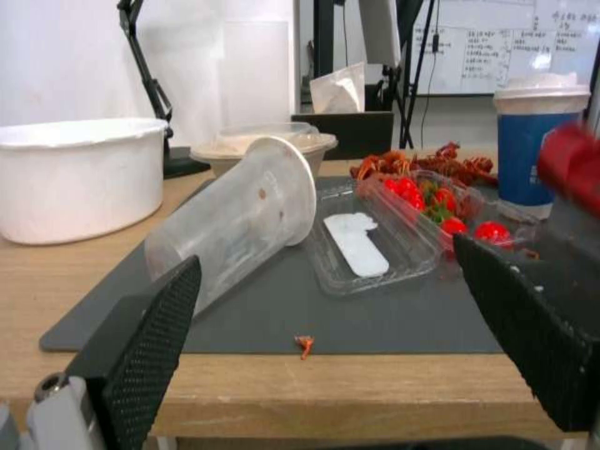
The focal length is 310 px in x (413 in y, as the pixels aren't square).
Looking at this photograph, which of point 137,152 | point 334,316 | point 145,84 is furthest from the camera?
point 145,84

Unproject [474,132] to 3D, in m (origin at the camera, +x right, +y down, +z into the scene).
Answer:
(1.589, -0.650, 2.744)

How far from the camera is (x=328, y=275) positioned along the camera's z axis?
0.265 m

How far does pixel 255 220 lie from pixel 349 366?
0.375 ft

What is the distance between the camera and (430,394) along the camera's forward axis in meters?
0.167

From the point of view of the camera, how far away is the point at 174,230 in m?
0.216

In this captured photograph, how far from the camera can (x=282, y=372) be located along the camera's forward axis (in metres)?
0.184

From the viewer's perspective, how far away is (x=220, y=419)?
0.558 feet

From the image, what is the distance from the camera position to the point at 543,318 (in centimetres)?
7.5

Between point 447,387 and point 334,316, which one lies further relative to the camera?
point 334,316

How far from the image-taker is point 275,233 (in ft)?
0.872

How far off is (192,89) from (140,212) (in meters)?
0.436

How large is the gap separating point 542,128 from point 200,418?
0.396 meters

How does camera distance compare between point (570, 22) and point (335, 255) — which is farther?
point (570, 22)

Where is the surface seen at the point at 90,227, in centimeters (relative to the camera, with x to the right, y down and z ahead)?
(-24.5, 0.0, 35.4)

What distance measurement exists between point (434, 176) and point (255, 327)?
12.58 inches

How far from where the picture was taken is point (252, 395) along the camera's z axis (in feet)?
0.560

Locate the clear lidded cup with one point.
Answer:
(234, 219)
